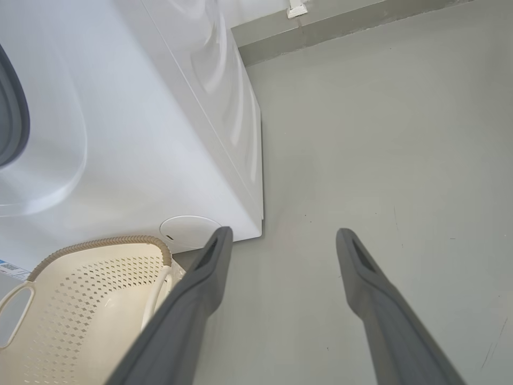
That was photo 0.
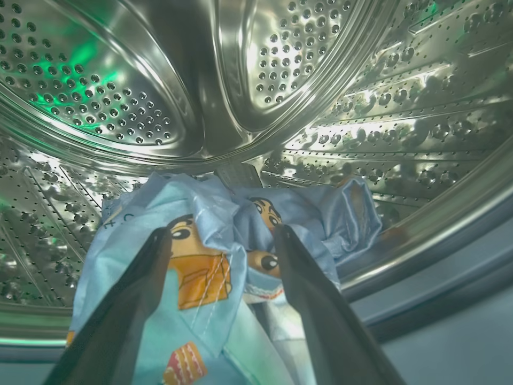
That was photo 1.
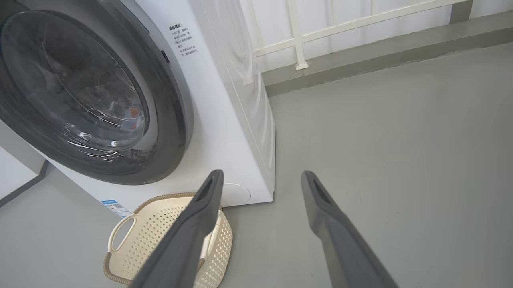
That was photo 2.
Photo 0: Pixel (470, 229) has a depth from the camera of thirty-four centimetres.
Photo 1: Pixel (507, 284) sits ten centimetres from the camera.
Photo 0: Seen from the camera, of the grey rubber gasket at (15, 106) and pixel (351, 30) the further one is pixel (351, 30).
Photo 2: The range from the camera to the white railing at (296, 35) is ninety-nine centimetres.
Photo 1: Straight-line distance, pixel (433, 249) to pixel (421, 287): two centimetres.
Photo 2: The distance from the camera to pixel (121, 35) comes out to twenty-six centimetres.
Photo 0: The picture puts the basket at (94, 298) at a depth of fifty centimetres.
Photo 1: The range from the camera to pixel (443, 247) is twelve centimetres.
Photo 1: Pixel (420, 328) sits eleven centimetres from the camera.
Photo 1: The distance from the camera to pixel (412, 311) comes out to eleven centimetres.
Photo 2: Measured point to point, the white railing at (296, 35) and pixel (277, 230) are ninety-three centimetres apart.
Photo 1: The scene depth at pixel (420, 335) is ten centimetres.
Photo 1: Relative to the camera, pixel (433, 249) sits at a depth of twelve centimetres.
